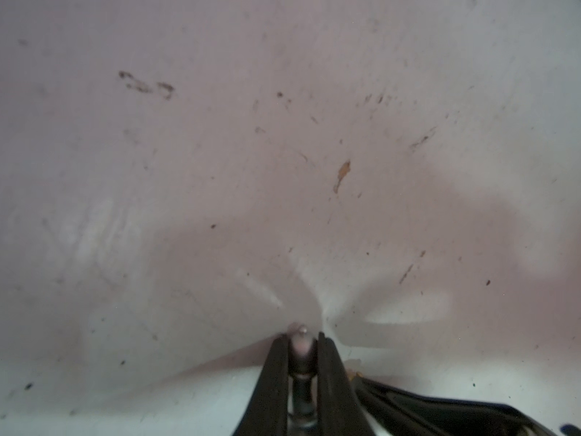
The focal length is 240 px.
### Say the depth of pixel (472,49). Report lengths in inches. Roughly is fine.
Approx. 3 inches.

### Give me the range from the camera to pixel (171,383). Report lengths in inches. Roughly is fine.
Approx. 3 inches.

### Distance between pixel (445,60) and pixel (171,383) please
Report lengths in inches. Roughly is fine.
Approx. 6 inches.

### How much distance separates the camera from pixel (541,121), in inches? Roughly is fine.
Approx. 4 inches.

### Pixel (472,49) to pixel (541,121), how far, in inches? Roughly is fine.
Approx. 2 inches.

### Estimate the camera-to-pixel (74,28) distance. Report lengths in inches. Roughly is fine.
Approx. 2 inches.

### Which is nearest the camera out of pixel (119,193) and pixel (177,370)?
Pixel (119,193).

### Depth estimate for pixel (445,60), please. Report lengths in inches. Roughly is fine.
Approx. 3 inches.

